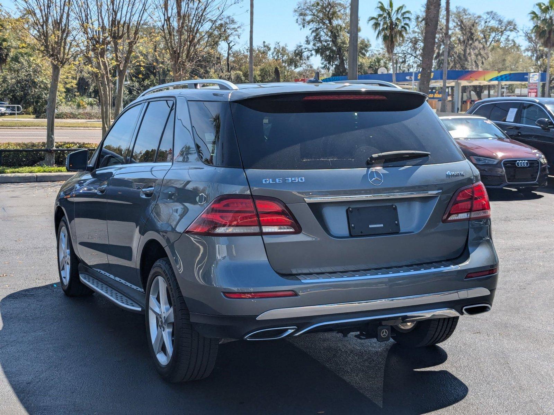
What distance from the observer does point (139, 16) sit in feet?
61.7

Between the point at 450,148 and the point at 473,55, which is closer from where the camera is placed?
the point at 450,148

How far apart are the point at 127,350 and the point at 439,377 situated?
7.20ft

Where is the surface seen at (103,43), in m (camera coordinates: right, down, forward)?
(-5.01, -4.75, 18.95)

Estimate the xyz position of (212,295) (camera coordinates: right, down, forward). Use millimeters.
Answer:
(-345, 470, 3486)

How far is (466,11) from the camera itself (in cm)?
7700

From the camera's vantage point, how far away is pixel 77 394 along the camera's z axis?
155 inches

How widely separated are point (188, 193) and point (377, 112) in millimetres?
1229

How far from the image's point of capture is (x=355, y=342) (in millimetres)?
4926

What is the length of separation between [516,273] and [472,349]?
2.57 m

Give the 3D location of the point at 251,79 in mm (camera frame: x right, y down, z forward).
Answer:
(-1167, -5977, 30484)

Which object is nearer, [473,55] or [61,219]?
[61,219]

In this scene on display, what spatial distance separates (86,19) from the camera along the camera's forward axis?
18250mm

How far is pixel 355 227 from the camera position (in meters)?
3.61

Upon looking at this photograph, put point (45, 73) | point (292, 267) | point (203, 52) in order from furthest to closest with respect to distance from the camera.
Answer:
point (45, 73) → point (203, 52) → point (292, 267)

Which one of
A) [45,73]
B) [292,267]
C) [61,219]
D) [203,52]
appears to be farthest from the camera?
[45,73]

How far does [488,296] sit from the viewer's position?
3.92m

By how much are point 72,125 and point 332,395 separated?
41576mm

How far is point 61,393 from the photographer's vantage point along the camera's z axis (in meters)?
3.96

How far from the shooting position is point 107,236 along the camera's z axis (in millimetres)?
5055

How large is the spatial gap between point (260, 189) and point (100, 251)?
7.42 feet

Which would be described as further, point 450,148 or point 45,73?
point 45,73

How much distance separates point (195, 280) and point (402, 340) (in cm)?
190
